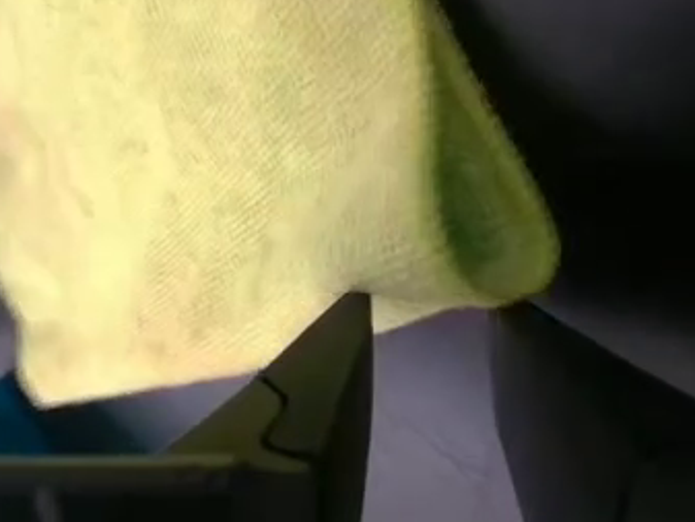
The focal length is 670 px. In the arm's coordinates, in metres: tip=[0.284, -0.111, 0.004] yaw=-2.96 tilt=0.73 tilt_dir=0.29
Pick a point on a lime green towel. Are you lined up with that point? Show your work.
Lime green towel: at (211, 149)
Going straight down, the gripper lands at: (434, 323)
Offset right in the picture ≈ -0.065 m
Offset up in the picture ≈ 0.014 m
Picture right, in the arm's axes = (cos(yaw), sin(yaw)) = (cos(-2.96), sin(-2.96)) = (-0.984, -0.181)
Picture up, in the arm's axes = (-sin(yaw), cos(yaw)) = (0.181, -0.984)
Move = offset right · picture right + offset up · picture up = -0.065 · (-0.984, -0.181) + 0.014 · (0.181, -0.984) = (0.066, -0.002) m
New position = tip + move = (0.284, -0.111) + (0.066, -0.002) = (0.350, -0.113) m
Length of the move = √(0.066² + (-0.002)²) = 0.066 m
Lined up (within 0.02 m)? 0.066 ≥ 0.02, so no
